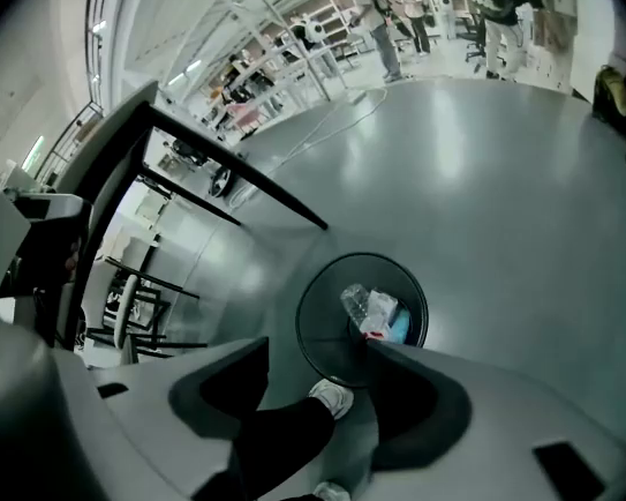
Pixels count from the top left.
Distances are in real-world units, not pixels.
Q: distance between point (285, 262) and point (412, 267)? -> 516 mm
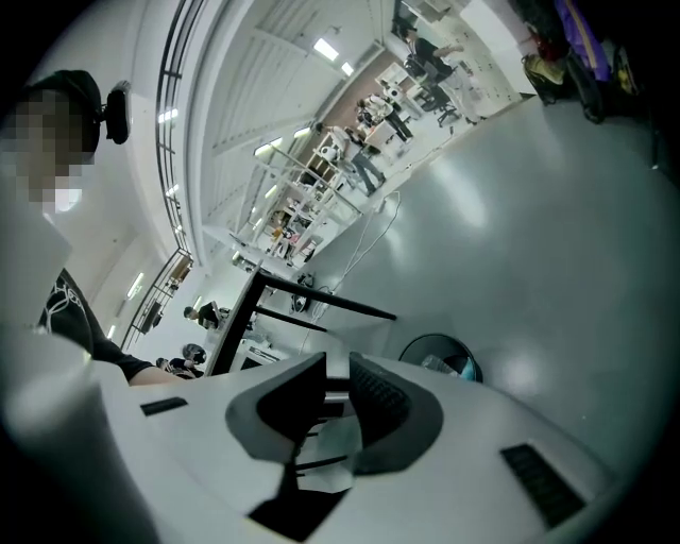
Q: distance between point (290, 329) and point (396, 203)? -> 2022 mm
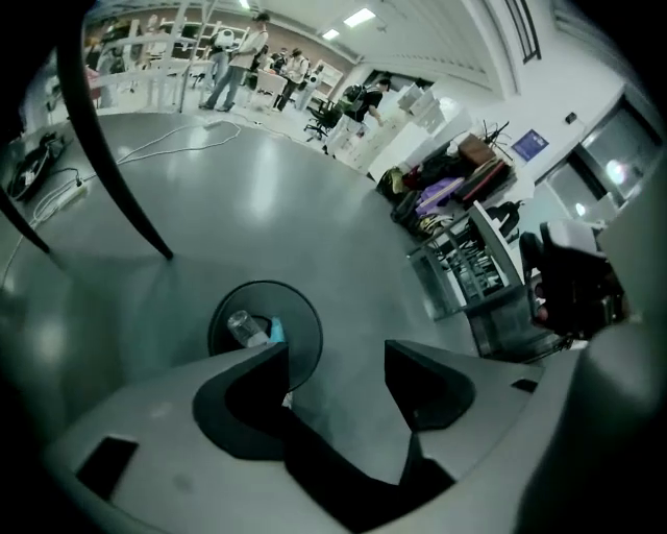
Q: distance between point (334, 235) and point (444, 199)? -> 1347 mm
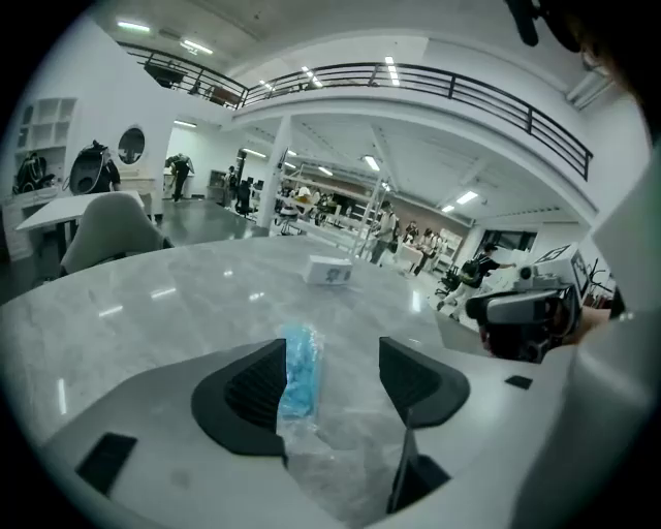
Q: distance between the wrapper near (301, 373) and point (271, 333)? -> 86 mm
